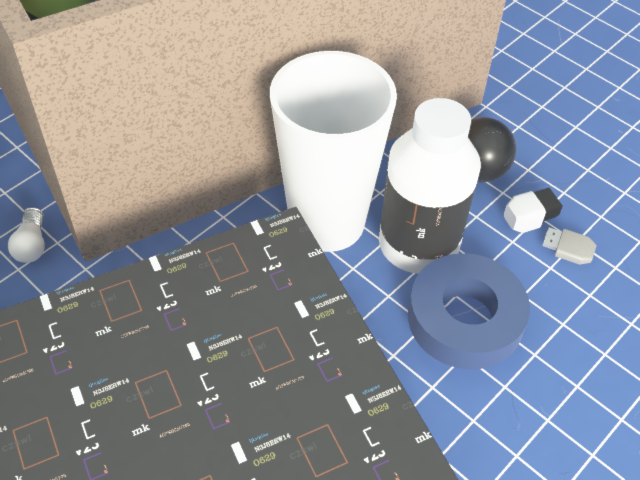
Looking through the camera, the plug at (570, 245) is about 0.534 meters away.
The estimated depth of the spot at pixel (454, 193) from the camera is 0.468 meters.
A straight line from the bulb at (28, 237) to the ball at (492, 147) would be 0.291 meters long.
The depth of the bulb at (28, 237) is 0.511 meters.
From the viewpoint of this photo, the spot at pixel (557, 34) is 0.669 meters away.
The distance from the camera to the ball at (492, 147) is 0.541 meters.
Measured from the camera, the spot at pixel (586, 400) is 0.477 meters away.
The range from the camera to the spot at pixel (250, 356) is 0.428 meters.
